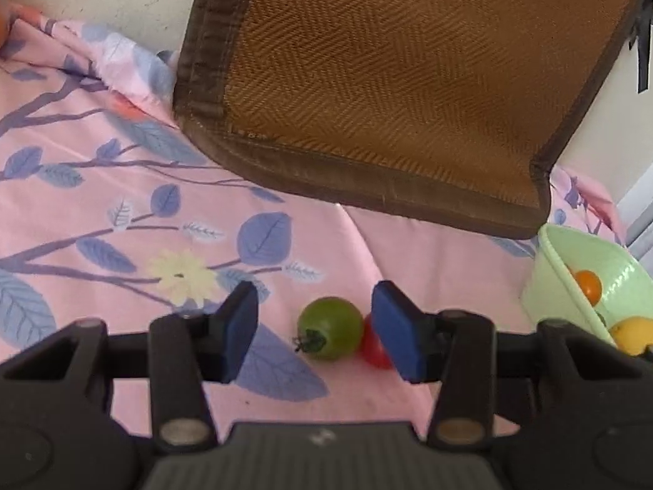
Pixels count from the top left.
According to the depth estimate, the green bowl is 11.1 in from the camera.
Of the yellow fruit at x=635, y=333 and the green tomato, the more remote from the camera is the yellow fruit.
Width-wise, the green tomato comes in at 1.1 in.
